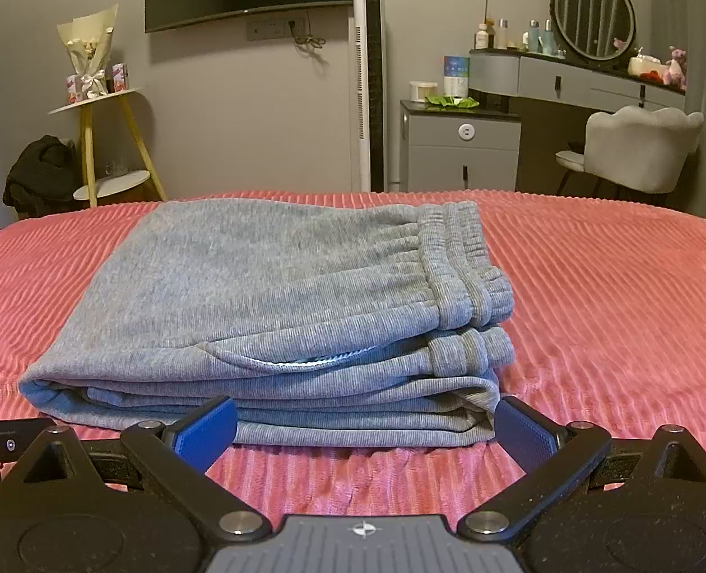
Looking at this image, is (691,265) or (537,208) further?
(537,208)

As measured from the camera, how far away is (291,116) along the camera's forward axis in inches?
76.83

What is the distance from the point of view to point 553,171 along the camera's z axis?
1.649 m

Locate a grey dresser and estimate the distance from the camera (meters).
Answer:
(461, 147), 1.561 meters

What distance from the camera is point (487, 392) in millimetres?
252

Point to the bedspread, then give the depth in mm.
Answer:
(640, 315), 350 mm

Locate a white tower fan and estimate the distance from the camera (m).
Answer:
(368, 91), 1.635 m

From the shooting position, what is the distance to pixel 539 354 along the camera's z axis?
1.032ft

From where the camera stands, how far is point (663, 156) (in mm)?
1211

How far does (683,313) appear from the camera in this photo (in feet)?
1.137

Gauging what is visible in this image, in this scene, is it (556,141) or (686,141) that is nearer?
(686,141)

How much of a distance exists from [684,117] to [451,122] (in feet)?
3.092

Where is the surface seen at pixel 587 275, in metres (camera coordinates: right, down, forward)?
(0.263, -0.015, 0.414)

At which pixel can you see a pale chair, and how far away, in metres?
[640,147], 1.236 metres

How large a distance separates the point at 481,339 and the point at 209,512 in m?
0.223

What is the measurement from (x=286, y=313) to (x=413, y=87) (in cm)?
174.9

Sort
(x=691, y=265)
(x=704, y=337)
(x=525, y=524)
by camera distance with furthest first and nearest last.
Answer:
(x=691, y=265)
(x=704, y=337)
(x=525, y=524)

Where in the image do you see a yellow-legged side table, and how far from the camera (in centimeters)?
(89, 147), 158.8 centimeters

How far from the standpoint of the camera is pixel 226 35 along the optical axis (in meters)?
1.714

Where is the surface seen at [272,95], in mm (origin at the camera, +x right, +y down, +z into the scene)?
(-409, -958, 1893)

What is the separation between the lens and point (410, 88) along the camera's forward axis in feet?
5.885

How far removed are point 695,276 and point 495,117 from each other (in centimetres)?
128.2
